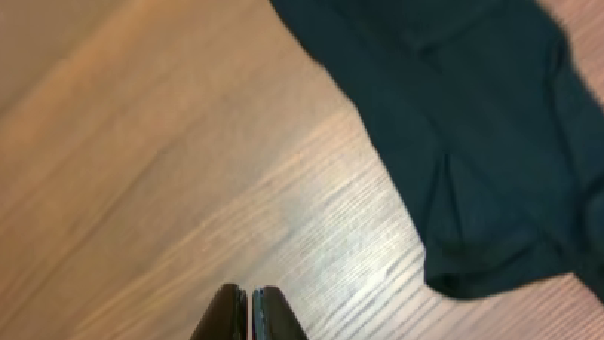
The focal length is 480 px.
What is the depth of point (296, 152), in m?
0.56
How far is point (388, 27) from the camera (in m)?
0.54
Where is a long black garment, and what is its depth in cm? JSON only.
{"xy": [540, 196], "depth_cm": 43.2}
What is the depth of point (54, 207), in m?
0.67
